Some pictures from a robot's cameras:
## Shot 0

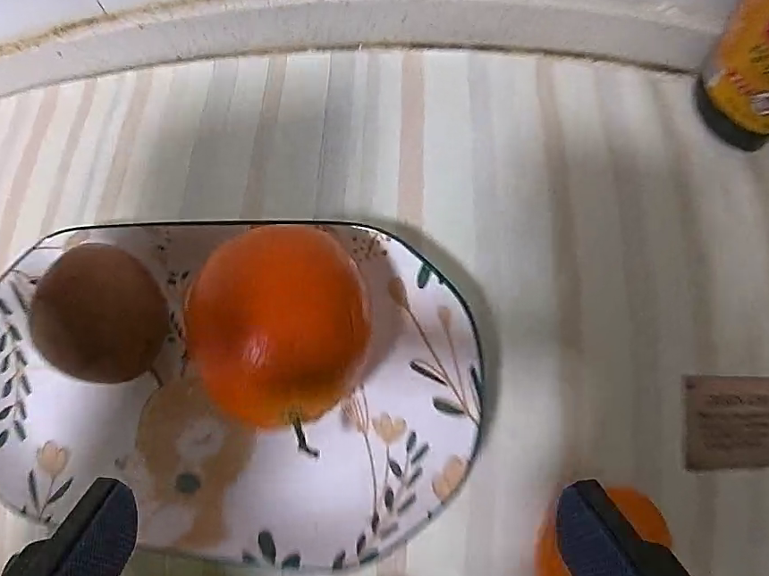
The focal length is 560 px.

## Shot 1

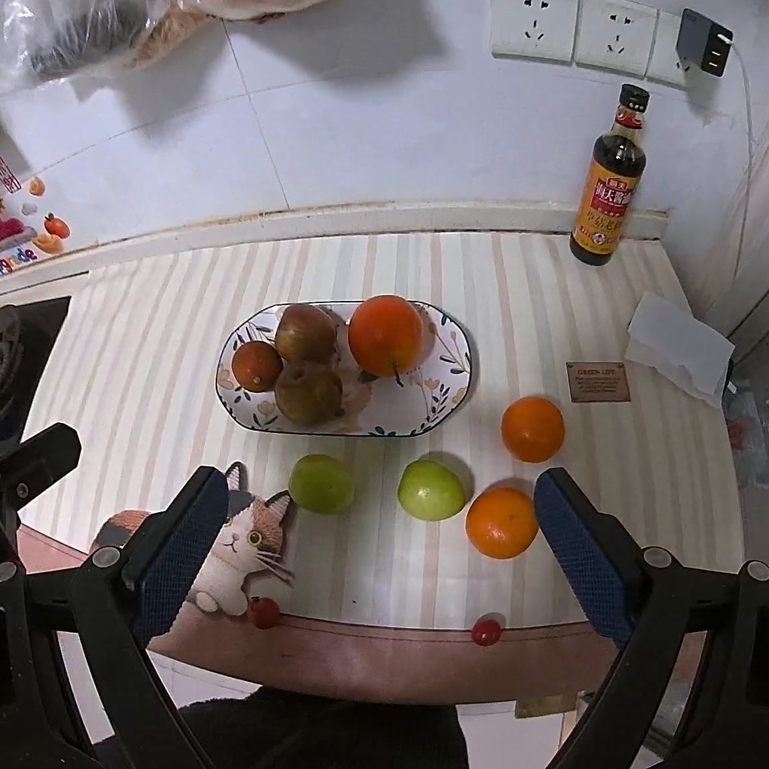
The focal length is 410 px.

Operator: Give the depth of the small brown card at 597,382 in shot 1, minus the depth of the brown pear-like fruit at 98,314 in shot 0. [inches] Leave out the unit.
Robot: 7.2
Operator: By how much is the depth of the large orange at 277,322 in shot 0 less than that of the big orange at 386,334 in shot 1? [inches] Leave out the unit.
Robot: 7.1
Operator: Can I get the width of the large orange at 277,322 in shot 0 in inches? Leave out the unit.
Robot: 2.8
